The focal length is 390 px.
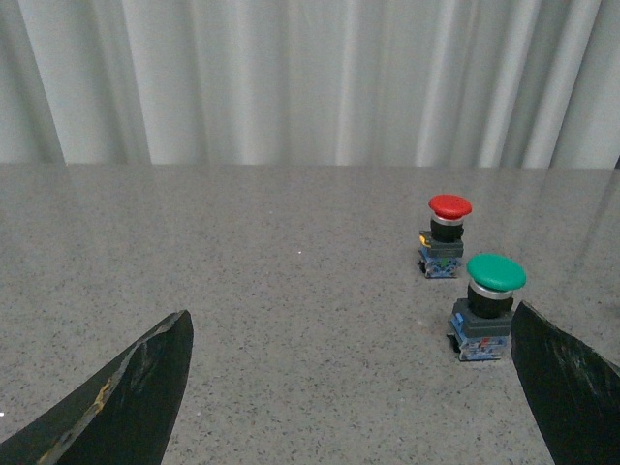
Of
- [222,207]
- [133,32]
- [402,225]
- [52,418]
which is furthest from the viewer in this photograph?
[133,32]

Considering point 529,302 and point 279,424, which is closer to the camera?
point 279,424

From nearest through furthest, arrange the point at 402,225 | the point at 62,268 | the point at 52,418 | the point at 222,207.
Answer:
the point at 52,418 → the point at 62,268 → the point at 402,225 → the point at 222,207

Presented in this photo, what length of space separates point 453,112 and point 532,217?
0.764 ft

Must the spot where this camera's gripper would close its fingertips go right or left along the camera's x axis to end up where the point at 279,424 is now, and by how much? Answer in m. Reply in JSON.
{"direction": "left", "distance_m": 0.029}

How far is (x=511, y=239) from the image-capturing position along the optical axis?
44.6 cm

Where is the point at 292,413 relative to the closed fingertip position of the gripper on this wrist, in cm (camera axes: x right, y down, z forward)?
(-2.2, 9.4, 14.6)

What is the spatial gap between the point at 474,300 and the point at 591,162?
0.569m

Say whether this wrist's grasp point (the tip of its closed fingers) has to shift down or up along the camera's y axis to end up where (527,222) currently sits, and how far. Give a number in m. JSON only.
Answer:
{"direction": "up", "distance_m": 0.039}

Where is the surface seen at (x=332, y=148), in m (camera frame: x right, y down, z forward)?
(0.039, -0.152, 0.659)

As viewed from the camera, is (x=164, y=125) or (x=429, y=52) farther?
(x=164, y=125)

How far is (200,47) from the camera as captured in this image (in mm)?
604

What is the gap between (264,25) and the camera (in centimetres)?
57.5

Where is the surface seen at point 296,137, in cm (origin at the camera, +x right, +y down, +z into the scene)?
(-2.2, -17.4, 66.5)

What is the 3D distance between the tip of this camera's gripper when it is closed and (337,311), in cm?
23.7

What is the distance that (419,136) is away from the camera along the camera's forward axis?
25.52 inches

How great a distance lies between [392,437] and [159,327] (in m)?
0.197

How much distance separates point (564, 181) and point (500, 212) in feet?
0.634

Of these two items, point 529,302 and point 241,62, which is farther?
point 241,62

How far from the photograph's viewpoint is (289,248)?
1.395 feet

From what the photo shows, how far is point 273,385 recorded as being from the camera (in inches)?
10.51

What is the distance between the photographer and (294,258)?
0.409 meters

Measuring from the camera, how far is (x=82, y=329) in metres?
0.313

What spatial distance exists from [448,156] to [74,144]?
2.111 feet

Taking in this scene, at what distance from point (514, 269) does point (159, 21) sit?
0.589 m

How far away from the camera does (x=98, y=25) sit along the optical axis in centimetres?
58.9

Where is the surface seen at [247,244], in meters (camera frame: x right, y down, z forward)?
(-0.069, 0.007, 0.433)
